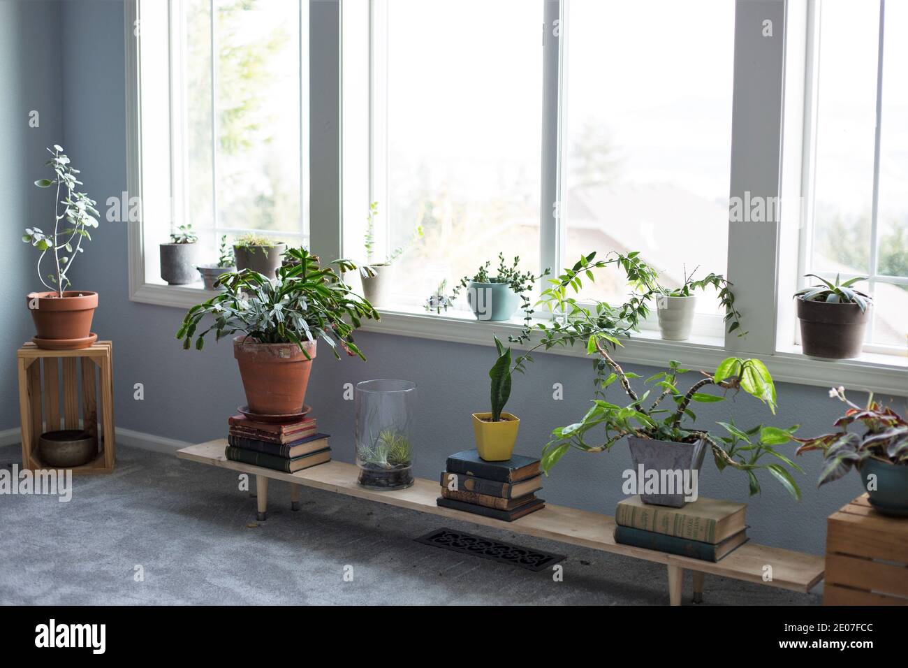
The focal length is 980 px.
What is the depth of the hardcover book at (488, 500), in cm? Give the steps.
Edge pixels: (440, 497), (535, 498)
Real size ≈ 30.6 cm
Size in pixels = √((535 − 440)² + (498 − 497)²) = 95 px
Distance from the camera = focal length × real size / size in pixels = 980 × 30.6 / 95 = 315.7 cm
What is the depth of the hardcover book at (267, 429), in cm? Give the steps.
Edge pixels: (228, 427), (316, 431)
Real size ≈ 32.4 cm
Size in pixels = √((316 − 228)² + (431 − 427)²) = 88 px
Distance from the camera = focal length × real size / size in pixels = 980 × 32.4 / 88 = 360.8 cm
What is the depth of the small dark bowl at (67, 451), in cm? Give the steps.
Edge pixels: (37, 449), (97, 449)
Real size ≈ 26.2 cm
Size in pixels = 97 − 37 = 60 px
Distance from the camera = focal length × real size / size in pixels = 980 × 26.2 / 60 = 427.9 cm
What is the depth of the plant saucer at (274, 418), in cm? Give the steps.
Edge pixels: (237, 412), (311, 411)
Real size ≈ 27.3 cm
Size in pixels = √((311 − 237)² + (412 − 411)²) = 74 px
Distance from the camera = focal length × real size / size in pixels = 980 × 27.3 / 74 = 361.5 cm
